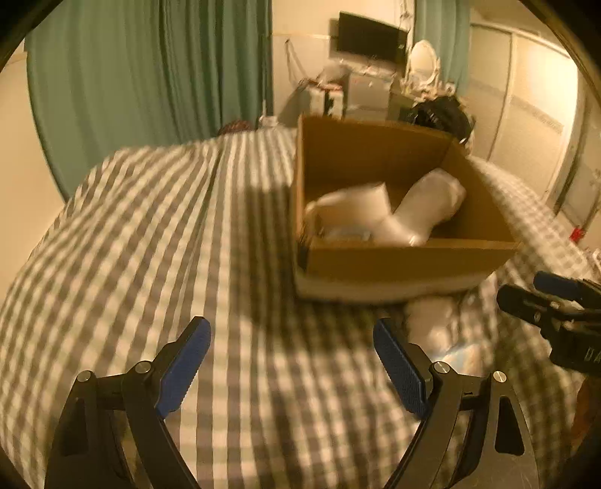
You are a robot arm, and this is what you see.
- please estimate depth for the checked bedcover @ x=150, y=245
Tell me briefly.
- Looks like 17.1 centimetres.
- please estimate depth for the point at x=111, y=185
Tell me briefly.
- Looks like 19.1 centimetres.
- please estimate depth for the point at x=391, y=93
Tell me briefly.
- Looks like 162.4 centimetres.
